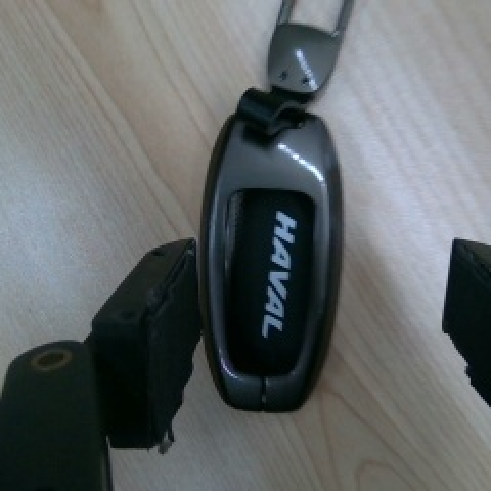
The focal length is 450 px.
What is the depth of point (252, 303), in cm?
12.8
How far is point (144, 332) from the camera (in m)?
0.069
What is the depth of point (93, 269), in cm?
14.6
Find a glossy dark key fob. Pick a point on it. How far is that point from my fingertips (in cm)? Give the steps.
Where the fingertips would meet: pixel (320, 271), depth ~ 11.2 cm
Glossy dark key fob: pixel (269, 250), depth ~ 12.7 cm
Forward = object depth - fingertip depth = 12.7 - 11.2 = 1.5 cm
Right of the fingertips ~ -1.4 cm
Down from the fingertips ~ -0.5 cm
Total distance = sqrt(forward**2 + right**2 + down**2) = sqrt(1.5**2 + (-1.4)**2 + (-0.5)**2) = 2.1 cm
